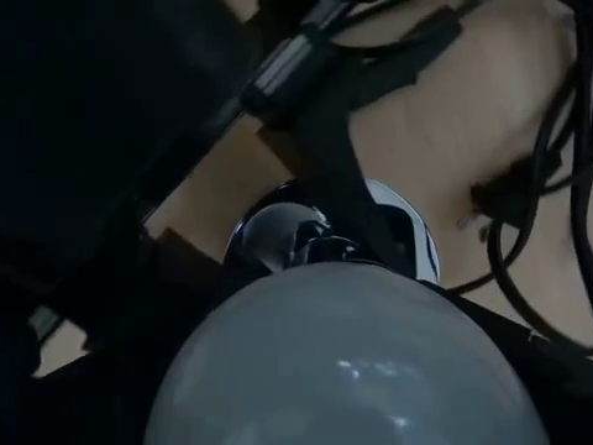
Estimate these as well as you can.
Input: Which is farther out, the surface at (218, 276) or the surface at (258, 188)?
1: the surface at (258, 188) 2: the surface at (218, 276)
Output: 1
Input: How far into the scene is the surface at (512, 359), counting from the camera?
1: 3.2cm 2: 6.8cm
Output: 2
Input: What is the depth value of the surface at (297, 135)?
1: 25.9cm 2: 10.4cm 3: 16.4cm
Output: 2
